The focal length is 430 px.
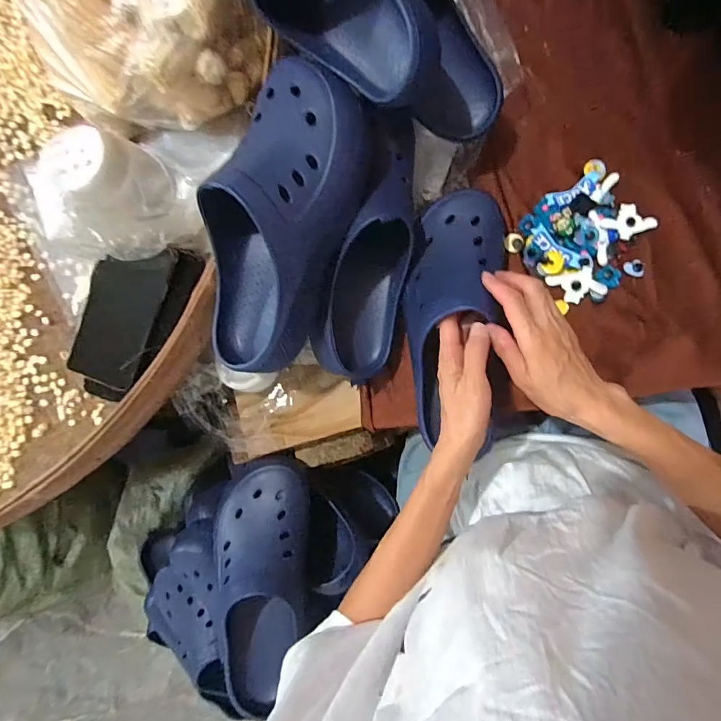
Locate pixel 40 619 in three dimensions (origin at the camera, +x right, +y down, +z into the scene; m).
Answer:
(-1.008, 0.827, 1.577)

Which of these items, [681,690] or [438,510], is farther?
[438,510]

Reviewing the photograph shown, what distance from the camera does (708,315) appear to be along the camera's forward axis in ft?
1.346

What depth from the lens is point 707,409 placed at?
1.767 ft

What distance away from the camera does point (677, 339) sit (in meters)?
0.419

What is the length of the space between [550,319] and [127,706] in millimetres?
1756

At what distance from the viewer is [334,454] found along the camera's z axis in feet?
1.830

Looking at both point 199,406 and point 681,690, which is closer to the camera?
point 681,690

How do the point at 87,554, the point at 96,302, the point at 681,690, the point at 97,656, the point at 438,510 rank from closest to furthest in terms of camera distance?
the point at 681,690 < the point at 438,510 < the point at 96,302 < the point at 87,554 < the point at 97,656

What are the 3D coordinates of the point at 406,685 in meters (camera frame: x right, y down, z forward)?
(0.030, 0.185, 0.252)

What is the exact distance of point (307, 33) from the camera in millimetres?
389

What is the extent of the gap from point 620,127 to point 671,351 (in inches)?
10.43

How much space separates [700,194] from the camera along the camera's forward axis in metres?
0.419

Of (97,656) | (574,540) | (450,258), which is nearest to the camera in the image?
(574,540)

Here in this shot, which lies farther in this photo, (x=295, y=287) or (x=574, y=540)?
(x=295, y=287)

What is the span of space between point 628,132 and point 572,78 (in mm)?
95

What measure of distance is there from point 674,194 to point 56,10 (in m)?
0.650

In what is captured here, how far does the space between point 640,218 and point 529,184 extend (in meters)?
0.128

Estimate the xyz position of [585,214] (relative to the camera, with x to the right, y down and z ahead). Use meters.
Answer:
(0.253, -0.163, 0.435)

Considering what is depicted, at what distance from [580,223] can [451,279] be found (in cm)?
16.3

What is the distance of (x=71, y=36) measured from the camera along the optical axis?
0.432m

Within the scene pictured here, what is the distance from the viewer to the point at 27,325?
0.598 metres

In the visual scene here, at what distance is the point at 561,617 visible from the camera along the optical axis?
0.760 ft
